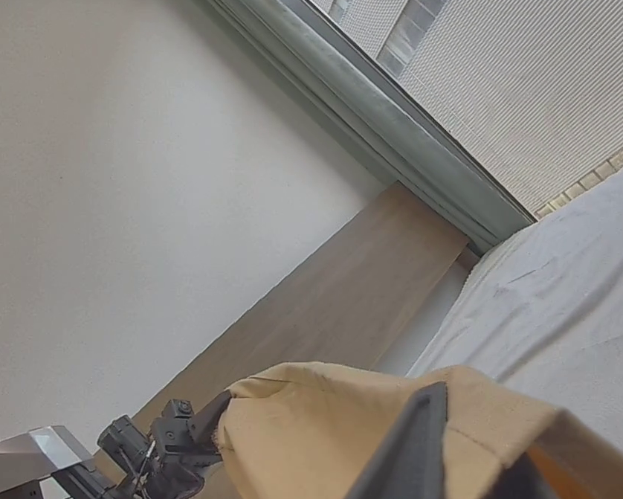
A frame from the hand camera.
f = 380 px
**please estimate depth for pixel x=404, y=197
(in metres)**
about 1.51 meters

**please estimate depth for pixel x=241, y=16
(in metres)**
about 1.55 meters

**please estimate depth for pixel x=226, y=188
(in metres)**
about 1.44 meters

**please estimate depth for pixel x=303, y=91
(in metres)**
about 1.58 meters

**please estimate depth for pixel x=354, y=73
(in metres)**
about 1.37 meters

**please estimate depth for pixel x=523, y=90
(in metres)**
about 1.07 meters

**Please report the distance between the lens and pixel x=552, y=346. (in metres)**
about 0.57 meters

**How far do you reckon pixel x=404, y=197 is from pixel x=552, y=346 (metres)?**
about 1.02 meters

